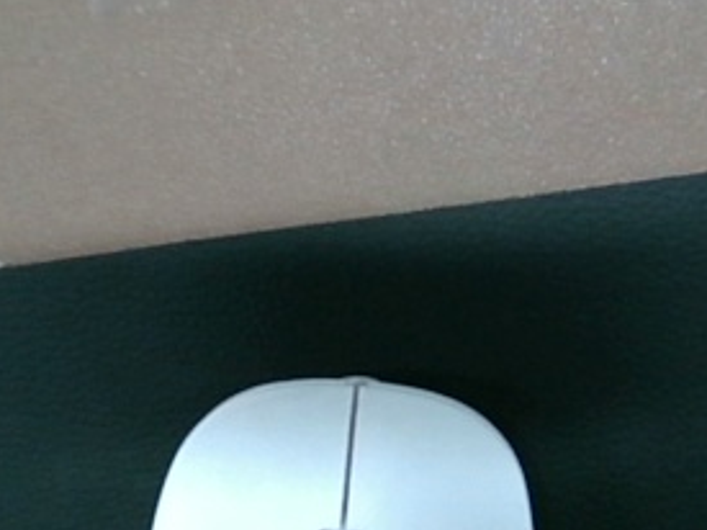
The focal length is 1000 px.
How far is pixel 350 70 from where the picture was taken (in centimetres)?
15.3

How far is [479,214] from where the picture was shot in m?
0.152

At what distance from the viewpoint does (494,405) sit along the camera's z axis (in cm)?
15.5

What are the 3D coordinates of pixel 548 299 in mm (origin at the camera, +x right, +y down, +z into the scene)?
(30, 5, 152)

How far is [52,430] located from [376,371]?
0.052m

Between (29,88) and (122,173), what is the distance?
0.019 m

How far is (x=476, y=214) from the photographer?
152 millimetres

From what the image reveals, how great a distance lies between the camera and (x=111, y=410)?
0.523 ft

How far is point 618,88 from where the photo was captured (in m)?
0.150

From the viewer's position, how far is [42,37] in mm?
156

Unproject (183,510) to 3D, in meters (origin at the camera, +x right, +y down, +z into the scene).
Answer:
(-0.025, 0.036, 0.147)

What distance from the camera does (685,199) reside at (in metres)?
0.149

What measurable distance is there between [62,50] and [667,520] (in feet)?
0.391

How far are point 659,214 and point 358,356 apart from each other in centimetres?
5.1

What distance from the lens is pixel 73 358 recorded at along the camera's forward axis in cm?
15.9

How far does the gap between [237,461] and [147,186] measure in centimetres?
4.5

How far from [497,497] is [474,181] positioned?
0.157 ft

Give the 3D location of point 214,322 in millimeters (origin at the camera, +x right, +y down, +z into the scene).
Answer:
(-21, 9, 157)
